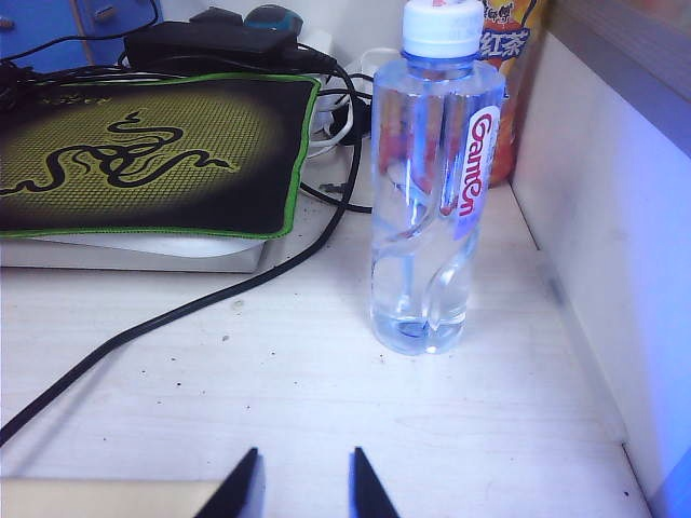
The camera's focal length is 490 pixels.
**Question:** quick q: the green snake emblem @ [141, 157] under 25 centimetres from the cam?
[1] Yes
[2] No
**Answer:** [2] No

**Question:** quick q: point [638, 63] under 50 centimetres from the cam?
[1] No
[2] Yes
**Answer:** [2] Yes

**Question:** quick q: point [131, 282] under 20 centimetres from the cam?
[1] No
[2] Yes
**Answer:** [1] No

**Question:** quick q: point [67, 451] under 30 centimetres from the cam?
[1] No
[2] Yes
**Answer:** [2] Yes

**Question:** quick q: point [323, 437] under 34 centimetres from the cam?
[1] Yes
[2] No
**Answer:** [1] Yes

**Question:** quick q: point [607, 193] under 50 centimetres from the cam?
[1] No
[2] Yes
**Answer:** [2] Yes

